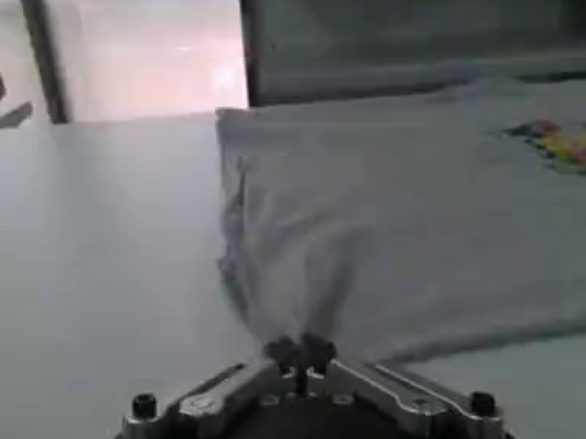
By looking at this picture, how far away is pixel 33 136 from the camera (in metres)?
0.600

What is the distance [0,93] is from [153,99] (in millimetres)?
489

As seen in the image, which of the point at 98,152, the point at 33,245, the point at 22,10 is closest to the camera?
the point at 33,245

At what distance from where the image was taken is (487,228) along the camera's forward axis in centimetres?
32.6

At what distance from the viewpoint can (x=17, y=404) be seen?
208mm

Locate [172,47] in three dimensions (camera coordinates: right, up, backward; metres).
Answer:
(-0.401, 0.571, -1.674)

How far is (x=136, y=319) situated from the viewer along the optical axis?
0.849ft

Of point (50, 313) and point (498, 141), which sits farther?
point (498, 141)

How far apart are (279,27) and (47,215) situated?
1224 mm

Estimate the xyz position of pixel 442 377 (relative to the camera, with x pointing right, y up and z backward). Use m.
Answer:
(0.062, -0.065, -0.213)

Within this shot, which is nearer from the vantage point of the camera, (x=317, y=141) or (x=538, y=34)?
(x=317, y=141)

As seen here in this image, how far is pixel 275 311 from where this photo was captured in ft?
0.818

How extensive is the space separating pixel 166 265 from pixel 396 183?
19.1 centimetres

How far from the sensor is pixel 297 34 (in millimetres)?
1482

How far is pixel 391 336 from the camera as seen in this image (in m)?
0.236

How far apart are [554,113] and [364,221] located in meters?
0.329

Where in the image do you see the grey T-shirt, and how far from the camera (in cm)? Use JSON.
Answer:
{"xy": [497, 226], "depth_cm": 32.8}

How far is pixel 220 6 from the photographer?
5.315 ft
